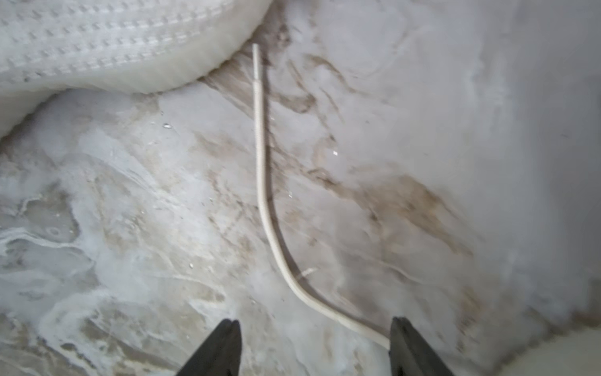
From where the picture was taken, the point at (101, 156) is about 16.1 cm away.
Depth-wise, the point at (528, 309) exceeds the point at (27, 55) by 2.4 cm.
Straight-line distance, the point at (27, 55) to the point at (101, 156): 5.6 cm.
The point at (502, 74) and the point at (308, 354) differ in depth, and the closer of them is the point at (502, 74).
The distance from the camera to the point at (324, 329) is 15.5 cm.
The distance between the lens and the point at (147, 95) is 15.6 cm.
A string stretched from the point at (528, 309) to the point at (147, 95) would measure 24.0 cm.
